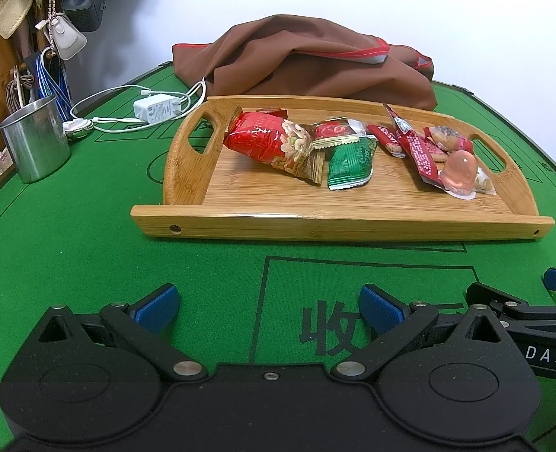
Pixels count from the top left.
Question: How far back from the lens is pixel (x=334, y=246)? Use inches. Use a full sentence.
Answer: From where the picture was taken, pixel (x=334, y=246) is about 7.4 in away.

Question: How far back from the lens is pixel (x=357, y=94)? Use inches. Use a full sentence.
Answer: From where the picture was taken, pixel (x=357, y=94) is about 14.0 in away.

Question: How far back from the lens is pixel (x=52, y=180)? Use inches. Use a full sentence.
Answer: From where the picture was taken, pixel (x=52, y=180) is about 9.9 in away.

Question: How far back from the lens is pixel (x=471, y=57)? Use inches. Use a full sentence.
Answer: From where the picture was taken, pixel (x=471, y=57) is about 24.4 in away.

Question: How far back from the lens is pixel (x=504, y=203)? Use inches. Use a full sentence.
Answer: From where the picture was taken, pixel (x=504, y=203) is about 8.7 in away.

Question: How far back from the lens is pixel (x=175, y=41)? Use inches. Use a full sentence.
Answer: From where the picture was taken, pixel (x=175, y=41) is about 27.6 in away.

